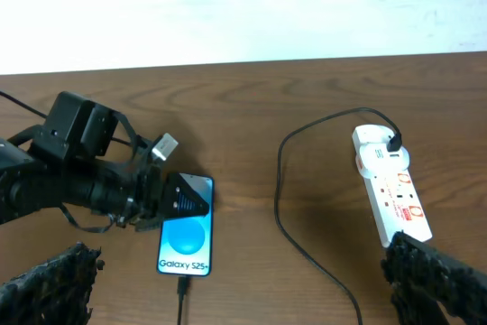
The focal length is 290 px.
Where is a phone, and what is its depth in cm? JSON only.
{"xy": [185, 246], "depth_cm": 43.4}
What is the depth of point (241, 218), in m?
0.46
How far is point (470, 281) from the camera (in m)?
0.07
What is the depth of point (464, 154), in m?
0.48
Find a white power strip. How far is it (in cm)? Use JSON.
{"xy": [393, 198], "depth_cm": 43.0}
